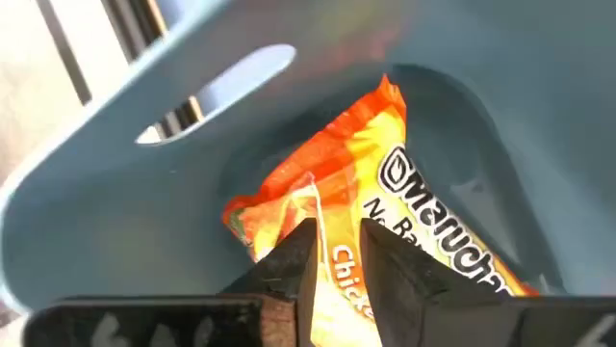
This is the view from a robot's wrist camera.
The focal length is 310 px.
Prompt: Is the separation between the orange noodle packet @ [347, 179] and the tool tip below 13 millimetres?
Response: No

